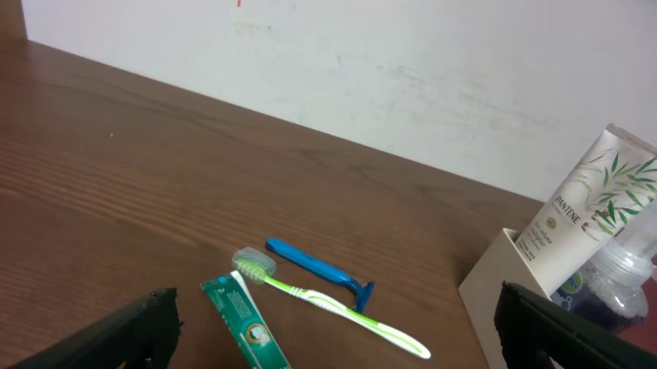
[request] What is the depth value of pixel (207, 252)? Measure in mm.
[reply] Roughly 311mm
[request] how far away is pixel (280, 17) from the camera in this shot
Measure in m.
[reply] Roughly 0.527m
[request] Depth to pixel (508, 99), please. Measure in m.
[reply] Roughly 0.560m
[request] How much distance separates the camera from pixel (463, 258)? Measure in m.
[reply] Roughly 0.422m
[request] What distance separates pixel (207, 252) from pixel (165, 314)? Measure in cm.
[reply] Roughly 23.6cm
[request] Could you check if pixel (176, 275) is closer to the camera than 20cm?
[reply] No
